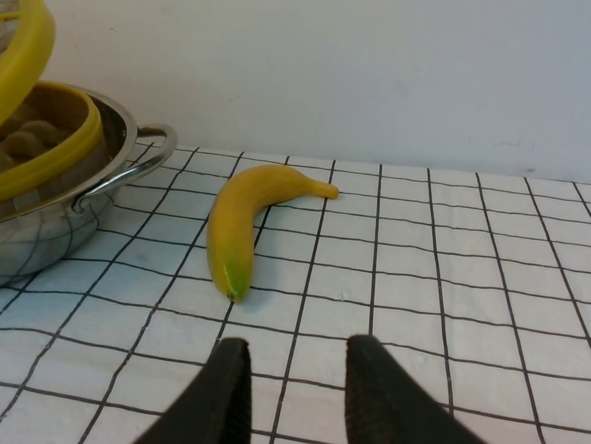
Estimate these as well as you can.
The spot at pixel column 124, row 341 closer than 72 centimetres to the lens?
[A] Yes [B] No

[A]

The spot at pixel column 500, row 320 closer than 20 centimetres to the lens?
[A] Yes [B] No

[B]

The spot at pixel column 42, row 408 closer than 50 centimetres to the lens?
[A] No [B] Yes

[B]

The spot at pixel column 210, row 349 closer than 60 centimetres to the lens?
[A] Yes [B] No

[A]

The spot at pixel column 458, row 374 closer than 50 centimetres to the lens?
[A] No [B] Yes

[B]

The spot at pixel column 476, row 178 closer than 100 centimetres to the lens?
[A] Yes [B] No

[A]

